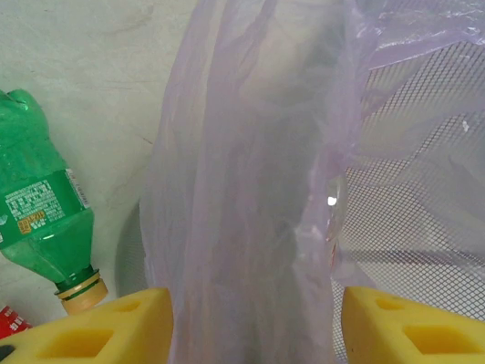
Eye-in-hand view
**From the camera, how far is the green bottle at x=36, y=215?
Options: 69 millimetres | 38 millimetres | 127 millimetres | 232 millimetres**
232 millimetres

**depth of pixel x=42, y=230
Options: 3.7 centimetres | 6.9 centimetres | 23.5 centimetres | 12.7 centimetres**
23.5 centimetres

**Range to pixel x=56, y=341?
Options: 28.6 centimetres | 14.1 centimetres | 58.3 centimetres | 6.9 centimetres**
6.9 centimetres

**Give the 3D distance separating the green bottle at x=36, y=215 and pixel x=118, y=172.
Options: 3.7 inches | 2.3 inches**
3.7 inches

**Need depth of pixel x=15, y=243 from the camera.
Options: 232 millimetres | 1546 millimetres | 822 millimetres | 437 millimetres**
232 millimetres

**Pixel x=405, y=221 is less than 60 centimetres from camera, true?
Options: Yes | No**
Yes

